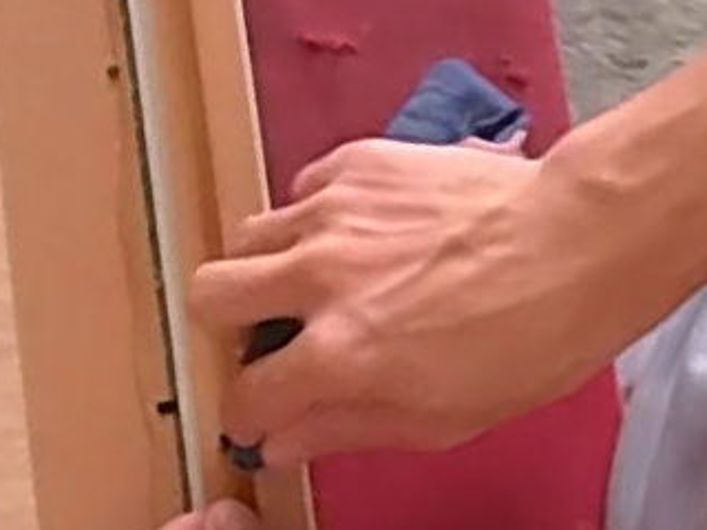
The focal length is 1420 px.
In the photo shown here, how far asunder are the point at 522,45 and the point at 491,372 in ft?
0.59

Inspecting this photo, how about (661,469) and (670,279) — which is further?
(661,469)

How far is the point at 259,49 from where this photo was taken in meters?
0.51

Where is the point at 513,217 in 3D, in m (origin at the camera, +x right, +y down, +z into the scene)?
(0.043, -0.013, 0.383)

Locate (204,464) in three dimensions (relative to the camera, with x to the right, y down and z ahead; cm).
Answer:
(-4.7, 6.3, 45.0)

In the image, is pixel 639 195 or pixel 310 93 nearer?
pixel 639 195

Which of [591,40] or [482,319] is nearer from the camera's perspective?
[482,319]

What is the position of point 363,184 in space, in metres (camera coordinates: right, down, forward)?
(0.003, -0.022, 0.393)

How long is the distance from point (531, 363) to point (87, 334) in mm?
164

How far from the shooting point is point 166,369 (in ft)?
1.54

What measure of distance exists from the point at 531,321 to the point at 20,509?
186 millimetres

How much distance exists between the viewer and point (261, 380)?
397mm

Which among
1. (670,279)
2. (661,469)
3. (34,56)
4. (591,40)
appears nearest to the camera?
(670,279)

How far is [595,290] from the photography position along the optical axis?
37.5 cm

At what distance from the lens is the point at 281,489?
17.84 inches

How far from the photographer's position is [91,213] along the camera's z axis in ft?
1.57

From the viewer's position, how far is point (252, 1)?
0.52 meters

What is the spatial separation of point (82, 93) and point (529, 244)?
183 millimetres

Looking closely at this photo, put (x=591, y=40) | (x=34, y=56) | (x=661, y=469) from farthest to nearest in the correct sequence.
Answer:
(x=591, y=40) > (x=34, y=56) > (x=661, y=469)

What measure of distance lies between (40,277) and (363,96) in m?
0.14

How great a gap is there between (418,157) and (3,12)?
178mm

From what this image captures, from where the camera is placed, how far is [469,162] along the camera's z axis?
0.40 m

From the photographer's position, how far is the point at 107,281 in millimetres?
475
